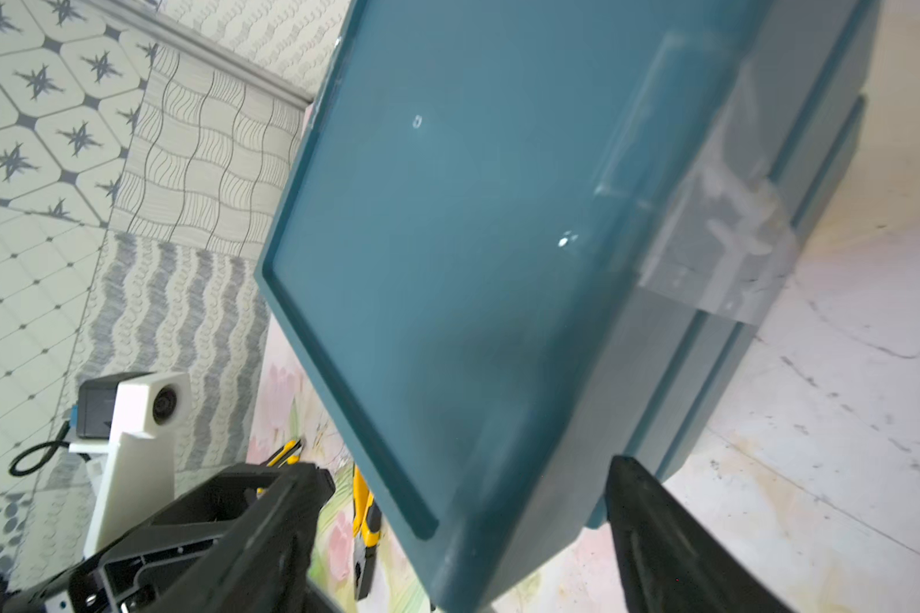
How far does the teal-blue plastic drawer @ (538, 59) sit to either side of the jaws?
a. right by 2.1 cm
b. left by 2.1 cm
a

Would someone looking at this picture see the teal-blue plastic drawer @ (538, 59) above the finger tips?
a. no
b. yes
b

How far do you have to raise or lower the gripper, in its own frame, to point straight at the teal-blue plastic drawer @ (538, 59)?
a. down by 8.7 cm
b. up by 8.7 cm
b

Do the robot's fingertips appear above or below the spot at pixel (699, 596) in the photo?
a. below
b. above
b

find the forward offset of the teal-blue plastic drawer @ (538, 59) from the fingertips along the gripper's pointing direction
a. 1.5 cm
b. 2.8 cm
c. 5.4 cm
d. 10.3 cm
c

